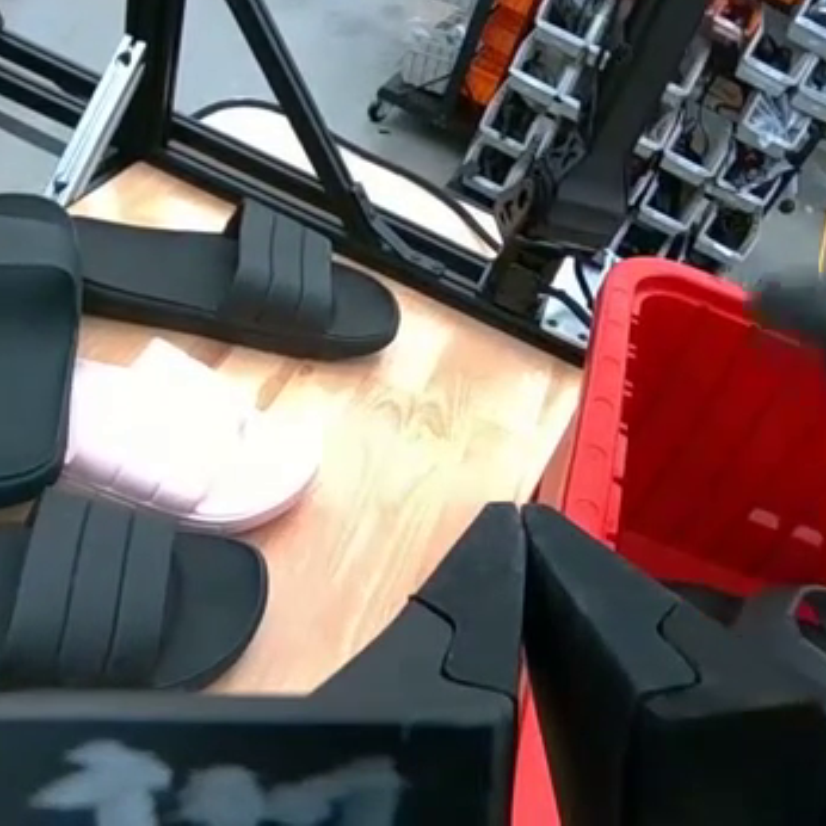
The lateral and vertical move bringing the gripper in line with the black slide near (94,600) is 17.0 centimeters to the left and 15.4 centimeters down.
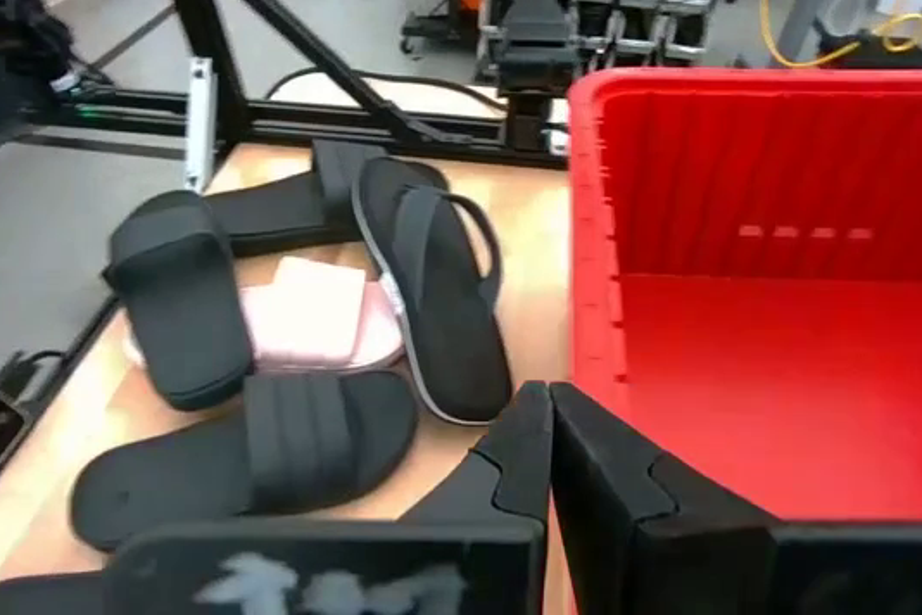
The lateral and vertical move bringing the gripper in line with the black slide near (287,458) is 14.6 centimeters to the left and 16.7 centimeters down.
